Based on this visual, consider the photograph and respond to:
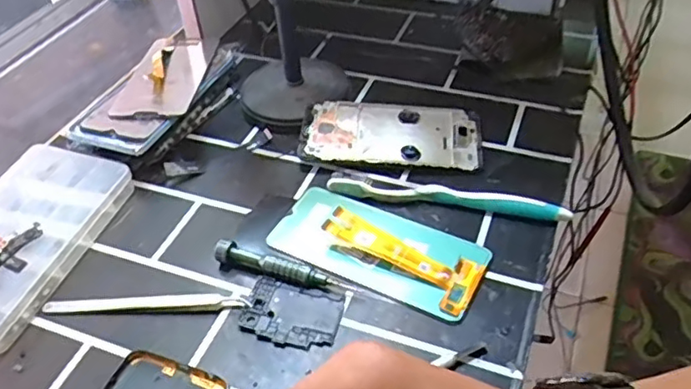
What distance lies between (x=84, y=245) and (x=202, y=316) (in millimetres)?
123

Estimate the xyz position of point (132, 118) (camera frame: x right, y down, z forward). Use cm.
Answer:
(-18.6, -6.7, 51.7)

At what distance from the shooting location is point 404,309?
15.82 inches

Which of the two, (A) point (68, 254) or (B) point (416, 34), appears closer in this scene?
(A) point (68, 254)

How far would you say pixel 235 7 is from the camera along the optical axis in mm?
643

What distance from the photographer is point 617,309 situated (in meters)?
1.366

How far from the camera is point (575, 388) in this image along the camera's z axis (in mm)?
260

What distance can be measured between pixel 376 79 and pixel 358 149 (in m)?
0.122

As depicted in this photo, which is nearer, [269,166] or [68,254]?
[68,254]

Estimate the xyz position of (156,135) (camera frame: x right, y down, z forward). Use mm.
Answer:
(-161, -50, 505)

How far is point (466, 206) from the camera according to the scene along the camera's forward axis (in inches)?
18.29

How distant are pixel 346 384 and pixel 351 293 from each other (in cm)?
20.8

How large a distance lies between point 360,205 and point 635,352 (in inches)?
38.81

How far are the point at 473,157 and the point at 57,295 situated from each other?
13.38 inches

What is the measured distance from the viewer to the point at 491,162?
0.505m

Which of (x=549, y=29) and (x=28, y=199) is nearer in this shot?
(x=28, y=199)

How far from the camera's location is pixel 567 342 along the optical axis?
1.230 m

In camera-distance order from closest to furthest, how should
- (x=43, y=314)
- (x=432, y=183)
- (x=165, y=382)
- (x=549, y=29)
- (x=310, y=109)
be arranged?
(x=165, y=382), (x=43, y=314), (x=432, y=183), (x=310, y=109), (x=549, y=29)

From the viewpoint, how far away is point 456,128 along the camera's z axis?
522 mm

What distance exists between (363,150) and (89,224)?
0.751 ft

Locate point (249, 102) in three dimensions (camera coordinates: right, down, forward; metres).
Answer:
(-0.092, -0.088, 0.566)

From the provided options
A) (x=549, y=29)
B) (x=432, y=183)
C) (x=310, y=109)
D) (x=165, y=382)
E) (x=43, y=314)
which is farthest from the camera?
(x=549, y=29)

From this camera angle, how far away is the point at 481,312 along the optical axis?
399 mm
